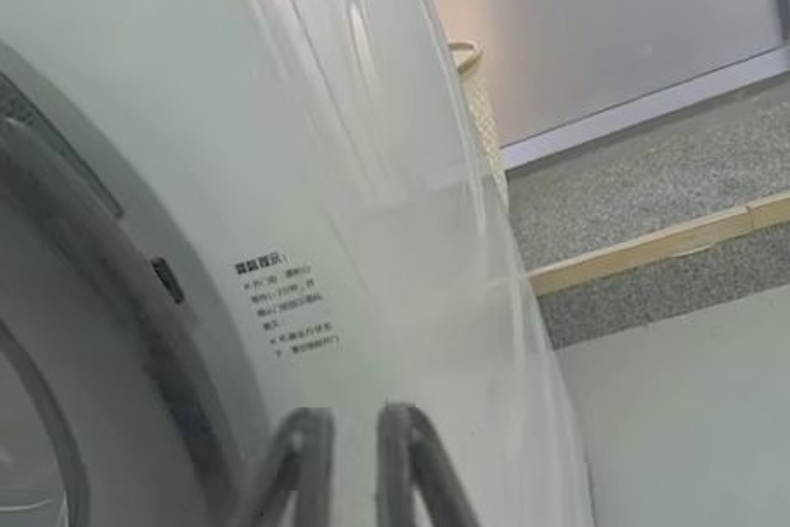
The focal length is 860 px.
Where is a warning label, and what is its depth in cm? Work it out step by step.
Pixel: (286, 299)
Edge pixels: (270, 253), (303, 354)
Size in the image = √((303 − 270)² + (354 − 253)²) = 106 px
Real size ≈ 4.3 cm
Depth = focal length × real size / size in the image = 860 × 4.3 / 106 = 34.9 cm
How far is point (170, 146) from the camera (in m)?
0.305
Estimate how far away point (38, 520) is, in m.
0.445
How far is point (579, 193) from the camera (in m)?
1.031
